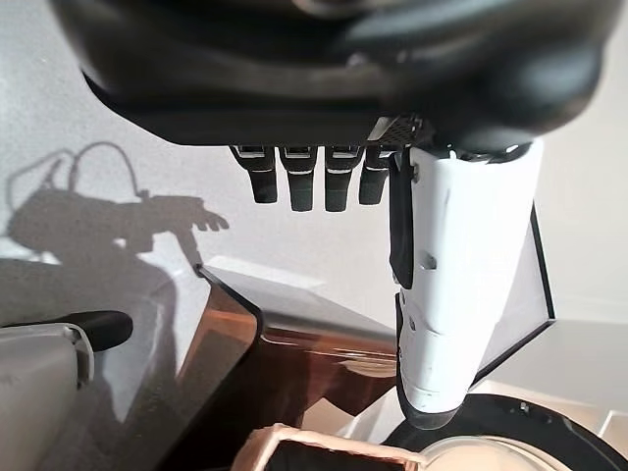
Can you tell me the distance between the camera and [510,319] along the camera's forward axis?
1.322 metres

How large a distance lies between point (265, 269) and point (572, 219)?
147.7 centimetres

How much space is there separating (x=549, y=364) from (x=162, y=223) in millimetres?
1388

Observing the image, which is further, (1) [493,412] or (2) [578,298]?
(2) [578,298]

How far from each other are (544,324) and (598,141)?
34.27 inches

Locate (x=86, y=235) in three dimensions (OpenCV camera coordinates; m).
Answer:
(-0.391, 0.011, 0.523)

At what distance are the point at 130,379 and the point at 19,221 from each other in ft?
1.015

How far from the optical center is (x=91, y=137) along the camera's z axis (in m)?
0.539

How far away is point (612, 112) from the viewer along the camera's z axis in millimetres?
1215

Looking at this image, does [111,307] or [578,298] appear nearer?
[111,307]

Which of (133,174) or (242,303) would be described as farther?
(133,174)

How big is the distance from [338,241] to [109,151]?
536mm

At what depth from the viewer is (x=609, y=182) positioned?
51.21 inches

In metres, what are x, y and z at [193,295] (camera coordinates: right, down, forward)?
(-0.250, 0.131, 0.615)

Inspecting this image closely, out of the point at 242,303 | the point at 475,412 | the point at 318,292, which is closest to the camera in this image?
the point at 242,303

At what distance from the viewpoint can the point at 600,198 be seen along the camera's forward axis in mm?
1340

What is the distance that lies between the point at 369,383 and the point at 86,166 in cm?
57.4

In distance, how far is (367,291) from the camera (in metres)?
0.890

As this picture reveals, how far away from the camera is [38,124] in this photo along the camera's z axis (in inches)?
19.68

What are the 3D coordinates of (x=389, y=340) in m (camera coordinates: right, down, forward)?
(0.091, 0.149, 0.418)

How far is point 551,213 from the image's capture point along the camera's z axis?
147.4 centimetres

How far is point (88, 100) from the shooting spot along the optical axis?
54.1cm

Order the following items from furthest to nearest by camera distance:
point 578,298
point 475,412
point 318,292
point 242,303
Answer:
point 578,298 > point 318,292 > point 475,412 > point 242,303
